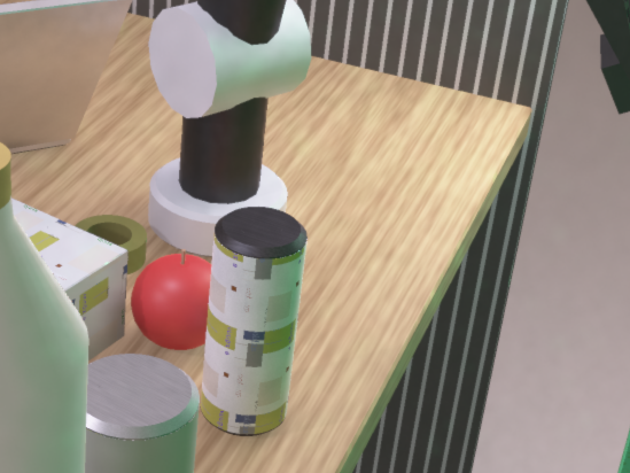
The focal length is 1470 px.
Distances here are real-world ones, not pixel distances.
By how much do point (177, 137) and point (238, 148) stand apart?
0.609 feet

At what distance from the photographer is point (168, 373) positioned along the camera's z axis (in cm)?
72.8

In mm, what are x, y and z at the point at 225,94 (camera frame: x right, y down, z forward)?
(-60, -95, 983)

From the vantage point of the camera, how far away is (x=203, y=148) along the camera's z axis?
102.9 centimetres

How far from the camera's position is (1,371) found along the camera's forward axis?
0.52m

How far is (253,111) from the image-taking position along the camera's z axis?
3.342 feet

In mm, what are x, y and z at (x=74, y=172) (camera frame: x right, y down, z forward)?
(-187, -49, 1136)

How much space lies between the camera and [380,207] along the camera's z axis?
1.14 metres

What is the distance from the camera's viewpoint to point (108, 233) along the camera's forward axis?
41.22 inches

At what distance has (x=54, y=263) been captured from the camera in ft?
2.96

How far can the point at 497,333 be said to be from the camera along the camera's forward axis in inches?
56.76

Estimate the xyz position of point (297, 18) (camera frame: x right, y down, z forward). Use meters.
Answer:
(-0.012, -0.149, 1.011)

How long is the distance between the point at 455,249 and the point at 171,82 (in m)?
0.25

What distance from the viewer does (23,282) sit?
0.52 meters

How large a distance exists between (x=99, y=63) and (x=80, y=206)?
0.11 meters
